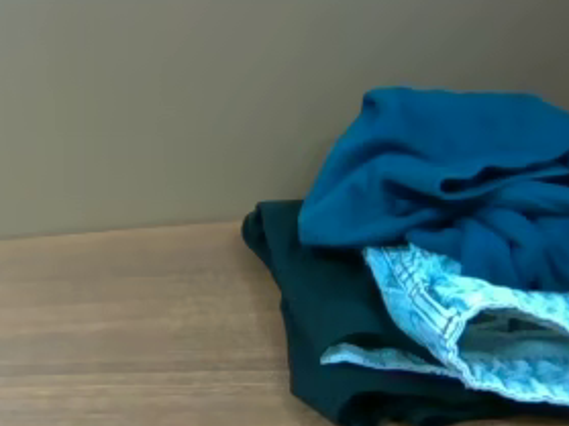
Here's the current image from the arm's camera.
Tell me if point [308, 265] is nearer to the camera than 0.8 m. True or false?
True

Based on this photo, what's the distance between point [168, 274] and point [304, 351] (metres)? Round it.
0.18

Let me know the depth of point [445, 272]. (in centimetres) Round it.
37

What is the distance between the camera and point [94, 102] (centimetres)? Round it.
57

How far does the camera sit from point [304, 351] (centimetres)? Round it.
41

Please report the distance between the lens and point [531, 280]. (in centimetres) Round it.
37

